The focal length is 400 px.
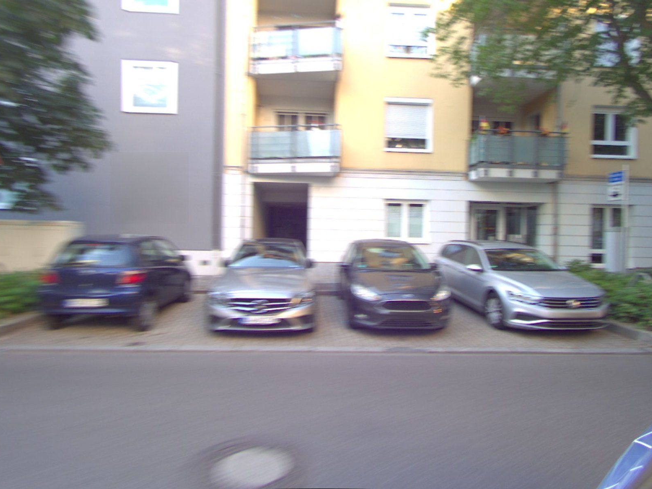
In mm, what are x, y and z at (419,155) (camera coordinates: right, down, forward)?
(2916, -2665, 12593)

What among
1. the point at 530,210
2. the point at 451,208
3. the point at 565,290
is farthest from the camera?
the point at 530,210

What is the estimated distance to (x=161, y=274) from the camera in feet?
23.1

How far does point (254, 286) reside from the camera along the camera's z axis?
6335 mm

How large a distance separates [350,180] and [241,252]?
5.44 m

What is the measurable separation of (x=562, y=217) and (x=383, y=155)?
603 cm

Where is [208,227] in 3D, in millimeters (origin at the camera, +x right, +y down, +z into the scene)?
(-3567, -482, 12236)

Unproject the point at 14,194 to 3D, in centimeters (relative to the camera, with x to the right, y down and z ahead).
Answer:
(-684, -106, 881)

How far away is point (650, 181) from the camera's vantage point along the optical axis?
42.8 ft

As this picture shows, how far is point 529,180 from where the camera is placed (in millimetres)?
12808

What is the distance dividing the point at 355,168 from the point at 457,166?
3.20 metres

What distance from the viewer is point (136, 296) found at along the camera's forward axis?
626 centimetres

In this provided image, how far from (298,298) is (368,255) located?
12.0 feet

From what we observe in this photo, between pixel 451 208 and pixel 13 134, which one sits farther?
pixel 451 208

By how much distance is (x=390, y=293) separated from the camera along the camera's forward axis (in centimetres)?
639

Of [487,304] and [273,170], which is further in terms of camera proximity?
[273,170]

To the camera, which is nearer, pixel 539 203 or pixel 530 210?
pixel 539 203

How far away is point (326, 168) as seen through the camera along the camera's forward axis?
38.1ft

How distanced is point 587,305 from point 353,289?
373 cm

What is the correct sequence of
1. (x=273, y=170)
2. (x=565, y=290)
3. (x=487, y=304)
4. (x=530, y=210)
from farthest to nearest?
(x=530, y=210) → (x=273, y=170) → (x=487, y=304) → (x=565, y=290)

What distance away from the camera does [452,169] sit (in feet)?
41.4

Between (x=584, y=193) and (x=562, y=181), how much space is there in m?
0.83

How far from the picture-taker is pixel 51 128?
877 cm
